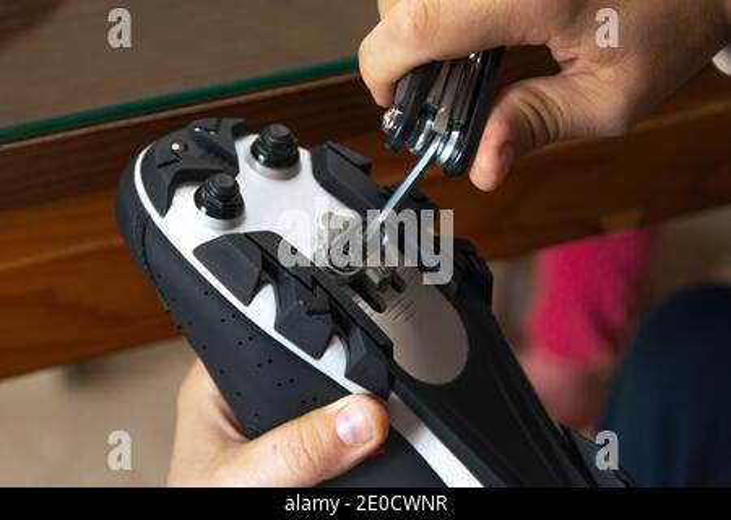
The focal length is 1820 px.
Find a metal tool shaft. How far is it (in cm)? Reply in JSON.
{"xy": [403, 189], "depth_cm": 63.4}
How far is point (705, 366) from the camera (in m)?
0.891
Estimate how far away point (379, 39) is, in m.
0.612
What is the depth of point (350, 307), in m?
0.613
